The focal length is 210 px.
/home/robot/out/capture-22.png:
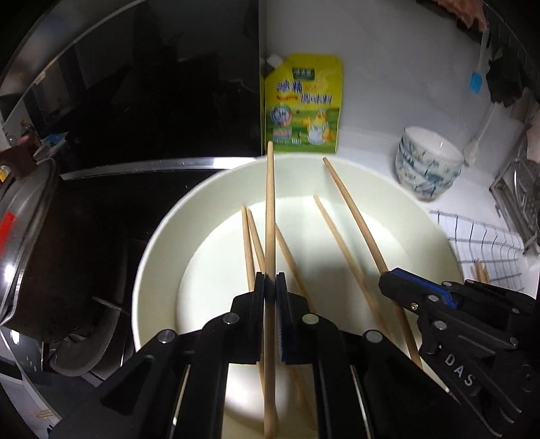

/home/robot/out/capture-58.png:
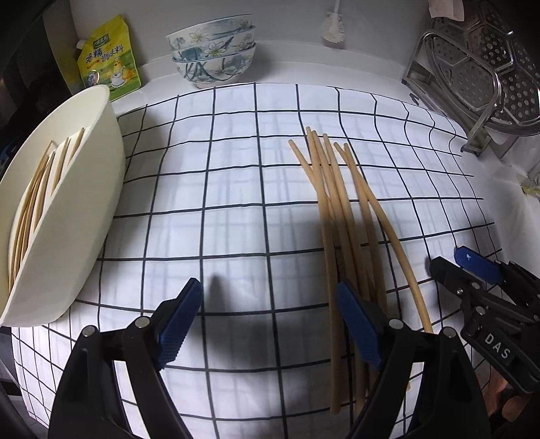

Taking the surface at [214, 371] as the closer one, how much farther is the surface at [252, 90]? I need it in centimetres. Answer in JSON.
{"result_cm": 9}
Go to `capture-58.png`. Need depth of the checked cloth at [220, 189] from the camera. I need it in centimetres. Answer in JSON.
{"result_cm": 16}
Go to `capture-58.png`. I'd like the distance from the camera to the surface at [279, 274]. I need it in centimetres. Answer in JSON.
{"result_cm": 14}
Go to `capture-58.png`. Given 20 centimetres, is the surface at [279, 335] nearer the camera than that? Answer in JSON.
{"result": true}
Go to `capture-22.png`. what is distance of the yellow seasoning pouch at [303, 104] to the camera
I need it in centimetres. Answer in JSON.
{"result_cm": 29}
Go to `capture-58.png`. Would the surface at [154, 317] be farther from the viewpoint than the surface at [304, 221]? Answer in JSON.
{"result": false}
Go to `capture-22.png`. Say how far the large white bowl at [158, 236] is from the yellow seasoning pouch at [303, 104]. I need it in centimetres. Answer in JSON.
{"result_cm": 28}
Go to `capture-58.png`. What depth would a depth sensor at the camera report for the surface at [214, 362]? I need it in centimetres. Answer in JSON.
{"result_cm": 11}
